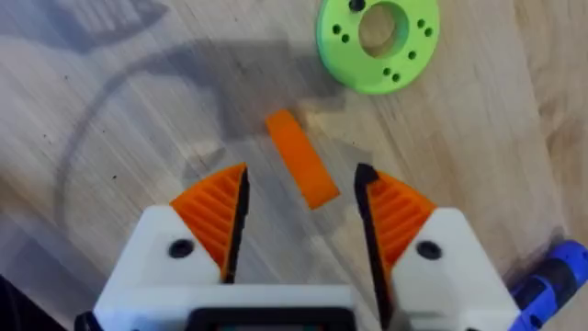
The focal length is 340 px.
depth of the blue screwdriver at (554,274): 34.1 cm
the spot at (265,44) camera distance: 23.9 cm
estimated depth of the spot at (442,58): 26.9 cm
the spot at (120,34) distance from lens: 21.9 cm
